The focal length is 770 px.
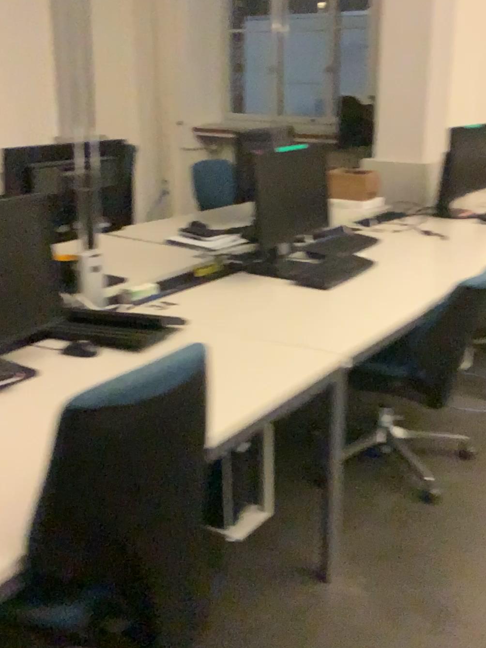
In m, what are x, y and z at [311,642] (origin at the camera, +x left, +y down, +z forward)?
(-0.19, 0.86, 2.09)

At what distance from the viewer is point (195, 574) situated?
2359mm

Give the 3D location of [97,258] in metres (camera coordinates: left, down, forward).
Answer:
(0.60, -0.27, 3.21)

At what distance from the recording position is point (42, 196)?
2325mm

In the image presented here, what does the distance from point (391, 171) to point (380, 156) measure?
16 cm

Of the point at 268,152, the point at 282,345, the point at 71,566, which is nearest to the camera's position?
the point at 71,566

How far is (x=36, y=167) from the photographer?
2622 mm

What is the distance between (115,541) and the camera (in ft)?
4.45

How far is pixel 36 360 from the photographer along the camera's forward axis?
2090 millimetres

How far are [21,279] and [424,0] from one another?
3.38 m

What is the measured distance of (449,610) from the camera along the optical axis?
2.20 m

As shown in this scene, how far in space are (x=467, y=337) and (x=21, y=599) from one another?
311 cm

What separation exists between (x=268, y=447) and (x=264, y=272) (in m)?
0.76

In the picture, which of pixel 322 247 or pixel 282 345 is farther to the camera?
pixel 322 247

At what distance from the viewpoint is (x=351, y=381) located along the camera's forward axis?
3299mm

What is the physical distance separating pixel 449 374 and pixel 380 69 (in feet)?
6.65

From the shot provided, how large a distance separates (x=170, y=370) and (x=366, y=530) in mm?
1489

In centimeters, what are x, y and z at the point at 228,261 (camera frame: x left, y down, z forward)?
(6, -25, 311)

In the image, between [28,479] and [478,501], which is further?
[478,501]

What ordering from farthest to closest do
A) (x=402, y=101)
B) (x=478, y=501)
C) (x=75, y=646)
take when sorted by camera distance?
(x=402, y=101), (x=478, y=501), (x=75, y=646)

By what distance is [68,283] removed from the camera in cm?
278

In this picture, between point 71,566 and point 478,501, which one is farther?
point 478,501

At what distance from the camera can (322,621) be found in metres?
2.17
